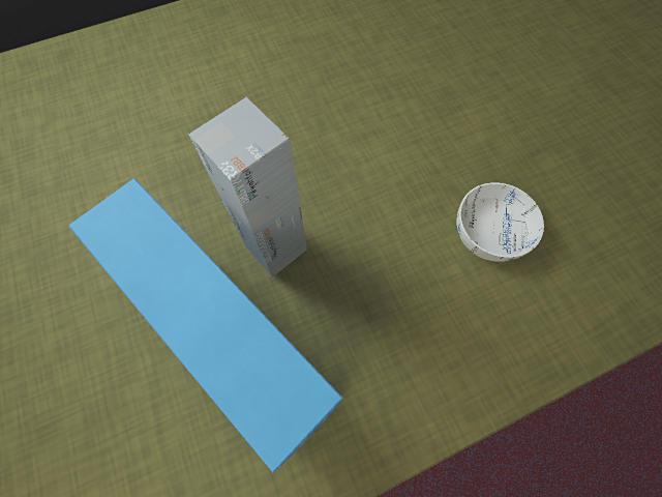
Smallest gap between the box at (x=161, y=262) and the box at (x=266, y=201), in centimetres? approx. 4.1 cm
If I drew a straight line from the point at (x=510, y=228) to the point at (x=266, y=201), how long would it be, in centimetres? approx. 29.2 cm
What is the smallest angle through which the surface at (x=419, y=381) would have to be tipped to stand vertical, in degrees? approx. 90°
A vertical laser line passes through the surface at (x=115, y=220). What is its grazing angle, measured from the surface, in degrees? approx. 90°
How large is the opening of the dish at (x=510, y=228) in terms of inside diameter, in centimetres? approx. 8.6 cm
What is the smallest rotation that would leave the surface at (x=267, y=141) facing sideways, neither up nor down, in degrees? approx. 90°
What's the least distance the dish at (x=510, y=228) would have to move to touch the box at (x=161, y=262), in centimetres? approx. 21.1 cm
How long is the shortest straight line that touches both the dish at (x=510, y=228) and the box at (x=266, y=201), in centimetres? approx. 16.7 cm
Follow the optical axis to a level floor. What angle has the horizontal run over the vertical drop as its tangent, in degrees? approx. 23°
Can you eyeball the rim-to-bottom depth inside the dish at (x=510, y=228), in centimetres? approx. 2.4 cm
